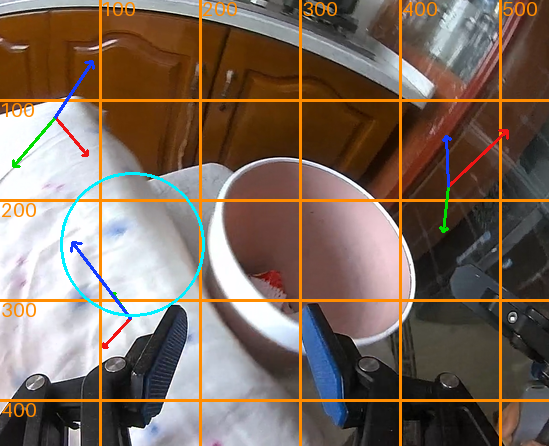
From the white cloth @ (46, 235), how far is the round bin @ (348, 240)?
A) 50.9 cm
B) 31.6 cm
B)
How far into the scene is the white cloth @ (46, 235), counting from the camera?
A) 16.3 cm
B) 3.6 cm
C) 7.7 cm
A)
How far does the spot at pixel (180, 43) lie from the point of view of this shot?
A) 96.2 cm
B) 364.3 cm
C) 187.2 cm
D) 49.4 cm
D)
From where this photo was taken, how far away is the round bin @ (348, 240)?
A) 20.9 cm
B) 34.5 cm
B)
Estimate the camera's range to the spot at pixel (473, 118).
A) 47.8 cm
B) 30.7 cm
A)
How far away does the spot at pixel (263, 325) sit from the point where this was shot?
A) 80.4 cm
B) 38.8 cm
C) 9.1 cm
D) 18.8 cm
D)
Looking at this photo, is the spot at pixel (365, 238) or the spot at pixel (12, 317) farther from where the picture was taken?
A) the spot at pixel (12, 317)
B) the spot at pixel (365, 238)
B)
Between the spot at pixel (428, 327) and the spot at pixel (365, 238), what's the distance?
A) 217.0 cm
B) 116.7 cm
B)
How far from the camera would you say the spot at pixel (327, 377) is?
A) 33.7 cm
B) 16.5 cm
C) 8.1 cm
C)
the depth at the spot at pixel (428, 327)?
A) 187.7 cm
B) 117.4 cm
B)
